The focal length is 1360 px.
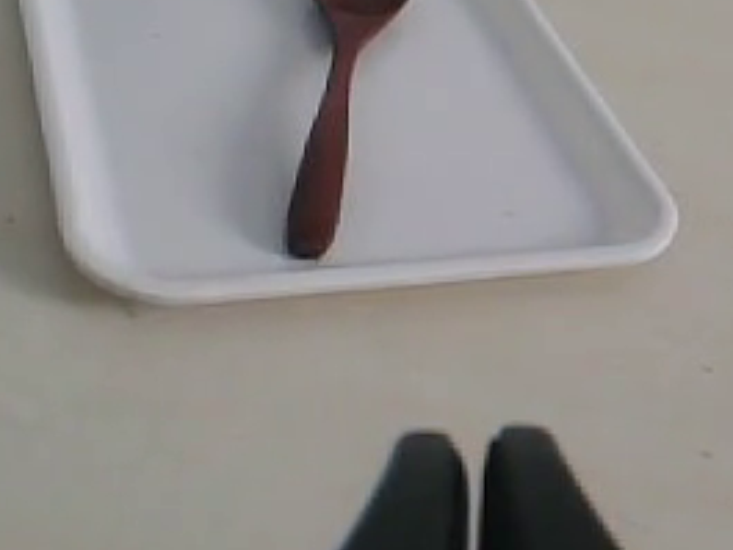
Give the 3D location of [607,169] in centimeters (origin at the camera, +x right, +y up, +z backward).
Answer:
(8.3, 3.6, -46.6)

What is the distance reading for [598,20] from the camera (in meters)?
0.56

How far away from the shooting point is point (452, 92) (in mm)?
497

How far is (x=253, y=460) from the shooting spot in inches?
13.96

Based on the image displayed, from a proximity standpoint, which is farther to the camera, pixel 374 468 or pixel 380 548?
pixel 374 468

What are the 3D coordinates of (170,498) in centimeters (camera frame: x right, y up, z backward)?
(-4.7, -5.4, -34.2)

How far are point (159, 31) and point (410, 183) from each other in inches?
4.59

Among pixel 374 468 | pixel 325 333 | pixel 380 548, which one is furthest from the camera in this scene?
pixel 325 333

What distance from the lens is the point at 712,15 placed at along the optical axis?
1.904ft

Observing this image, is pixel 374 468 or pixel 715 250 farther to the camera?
pixel 715 250

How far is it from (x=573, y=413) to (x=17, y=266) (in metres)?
0.16

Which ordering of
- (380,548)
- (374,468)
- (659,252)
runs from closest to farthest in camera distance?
(380,548) < (374,468) < (659,252)

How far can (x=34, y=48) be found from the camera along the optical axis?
46.3cm

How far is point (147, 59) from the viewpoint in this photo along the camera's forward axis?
482 millimetres

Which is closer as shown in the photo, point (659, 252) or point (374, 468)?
point (374, 468)

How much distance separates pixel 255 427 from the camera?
0.36m

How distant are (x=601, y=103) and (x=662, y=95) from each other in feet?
0.16

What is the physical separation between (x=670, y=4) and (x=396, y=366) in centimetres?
27.2

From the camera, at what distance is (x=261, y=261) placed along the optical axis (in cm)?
41.0

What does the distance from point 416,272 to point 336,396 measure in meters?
0.05

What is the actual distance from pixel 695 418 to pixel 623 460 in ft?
0.10

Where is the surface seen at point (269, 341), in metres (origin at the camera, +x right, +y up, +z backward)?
(-0.027, -0.018, -0.387)

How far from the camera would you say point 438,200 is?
44.5cm
